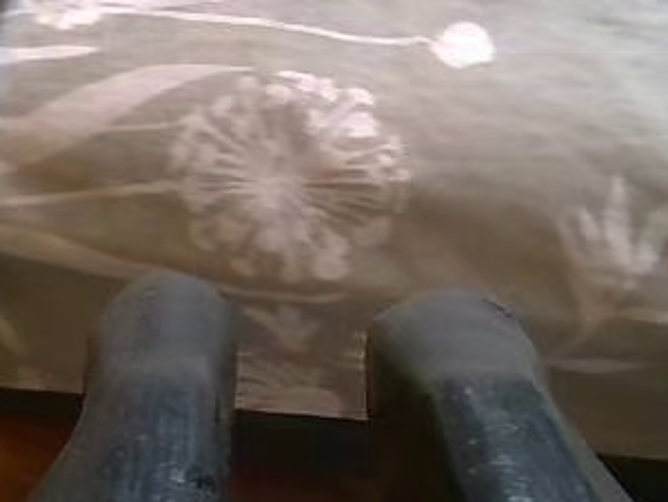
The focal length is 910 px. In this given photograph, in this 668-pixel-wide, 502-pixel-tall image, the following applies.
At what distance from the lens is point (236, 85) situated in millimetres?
327

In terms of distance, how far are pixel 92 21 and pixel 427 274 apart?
15.7 centimetres

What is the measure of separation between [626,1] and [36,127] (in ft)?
0.750

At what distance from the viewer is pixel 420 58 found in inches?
13.33

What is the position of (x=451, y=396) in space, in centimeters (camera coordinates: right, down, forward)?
(0.9, 1.2, 7.3)

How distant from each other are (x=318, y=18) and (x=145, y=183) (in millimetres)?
90

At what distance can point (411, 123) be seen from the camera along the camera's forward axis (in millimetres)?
332

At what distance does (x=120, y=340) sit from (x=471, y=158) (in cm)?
26.0

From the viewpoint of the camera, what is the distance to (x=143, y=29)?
0.329m

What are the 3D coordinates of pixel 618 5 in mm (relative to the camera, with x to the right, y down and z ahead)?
(106, -93, 355)

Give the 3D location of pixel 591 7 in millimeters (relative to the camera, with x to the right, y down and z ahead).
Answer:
(96, -92, 353)

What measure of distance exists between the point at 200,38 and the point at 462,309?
261 millimetres

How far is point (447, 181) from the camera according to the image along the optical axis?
0.330m

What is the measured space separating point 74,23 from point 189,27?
0.142 ft

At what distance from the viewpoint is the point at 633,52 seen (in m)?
0.348

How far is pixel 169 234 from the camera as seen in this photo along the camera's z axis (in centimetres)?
33.0

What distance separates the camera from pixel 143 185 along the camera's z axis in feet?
1.064

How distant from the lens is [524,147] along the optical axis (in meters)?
0.333
